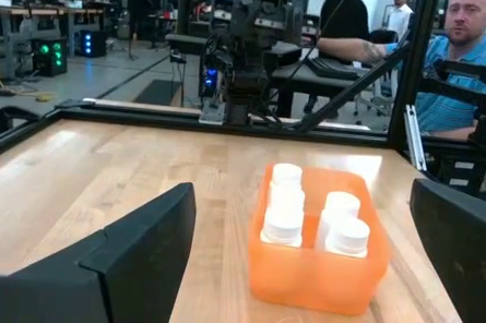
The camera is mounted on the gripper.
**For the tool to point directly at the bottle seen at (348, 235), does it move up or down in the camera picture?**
Down.

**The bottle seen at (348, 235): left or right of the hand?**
Right.

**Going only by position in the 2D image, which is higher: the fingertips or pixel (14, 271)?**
The fingertips.

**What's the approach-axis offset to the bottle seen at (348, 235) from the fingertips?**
Roughly 171 mm.

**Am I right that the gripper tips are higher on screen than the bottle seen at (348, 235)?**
Yes.

